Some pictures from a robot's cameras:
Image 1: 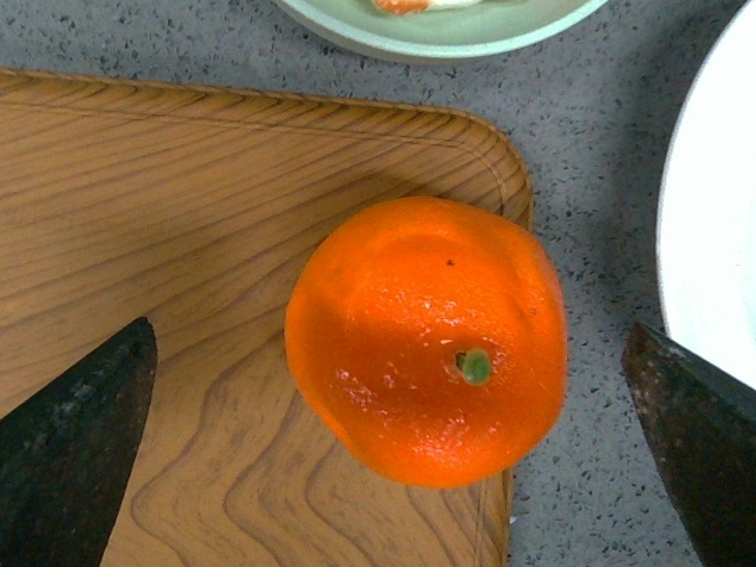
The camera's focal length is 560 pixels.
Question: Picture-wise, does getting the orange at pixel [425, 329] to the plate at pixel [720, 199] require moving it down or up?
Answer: up

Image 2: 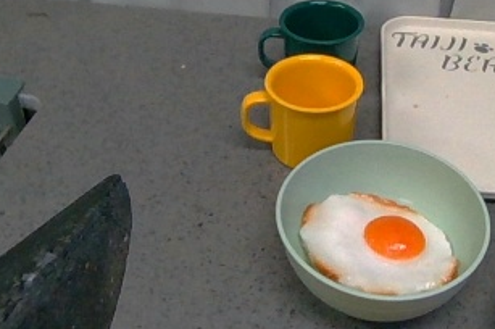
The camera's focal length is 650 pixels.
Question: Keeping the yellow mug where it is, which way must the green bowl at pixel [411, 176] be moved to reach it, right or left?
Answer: left

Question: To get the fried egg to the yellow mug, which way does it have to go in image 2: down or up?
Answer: up

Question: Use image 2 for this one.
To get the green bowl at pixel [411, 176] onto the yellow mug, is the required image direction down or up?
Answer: up

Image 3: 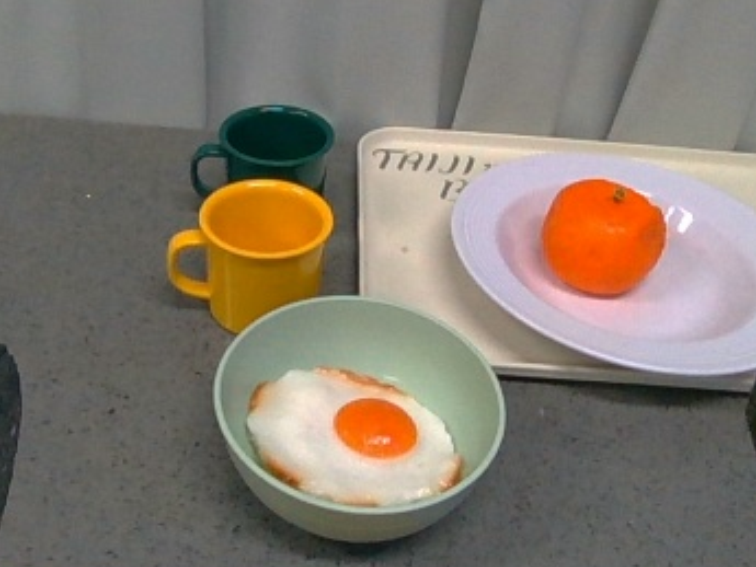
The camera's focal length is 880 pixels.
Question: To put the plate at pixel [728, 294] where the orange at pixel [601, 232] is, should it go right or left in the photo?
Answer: left

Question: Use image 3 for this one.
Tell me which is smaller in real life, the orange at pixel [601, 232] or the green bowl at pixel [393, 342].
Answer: the orange

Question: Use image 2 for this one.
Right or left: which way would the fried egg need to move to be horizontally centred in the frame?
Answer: left

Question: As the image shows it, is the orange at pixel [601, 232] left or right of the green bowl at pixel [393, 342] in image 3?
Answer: right

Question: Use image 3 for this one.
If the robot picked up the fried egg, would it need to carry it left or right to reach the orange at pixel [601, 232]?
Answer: right

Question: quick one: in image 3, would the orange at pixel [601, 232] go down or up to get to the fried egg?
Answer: down

